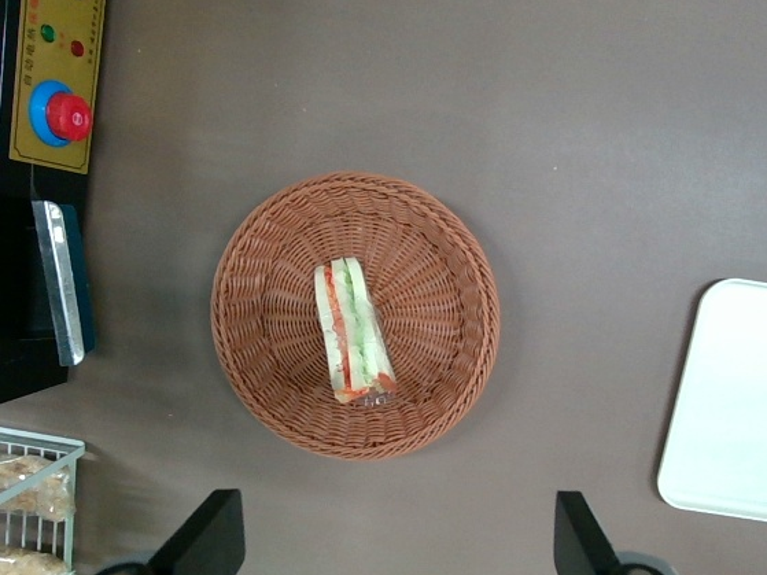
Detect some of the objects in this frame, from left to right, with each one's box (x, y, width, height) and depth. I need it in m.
1. white wire basket: [0, 427, 85, 141]; 0.628 m
2. packaged bread: [0, 454, 75, 67]; 0.601 m
3. brown wicker basket: [211, 172, 288, 288]; 0.565 m
4. wrapped sandwich: [314, 258, 83, 147]; 0.484 m

